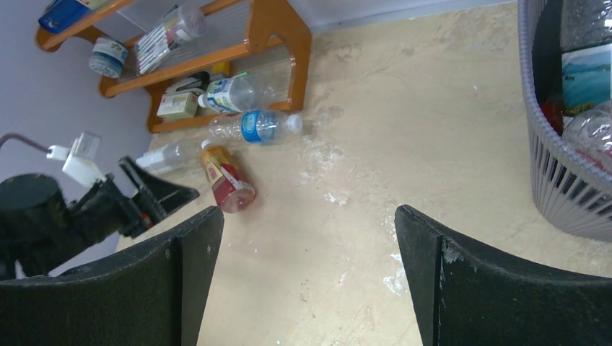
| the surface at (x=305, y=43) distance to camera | 64.0 cm. |
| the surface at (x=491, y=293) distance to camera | 7.0 cm. |
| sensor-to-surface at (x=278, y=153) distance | 63.2 cm. |
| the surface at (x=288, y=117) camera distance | 58.7 cm. |
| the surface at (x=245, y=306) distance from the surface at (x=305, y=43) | 53.3 cm. |
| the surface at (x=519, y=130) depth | 42.3 cm. |
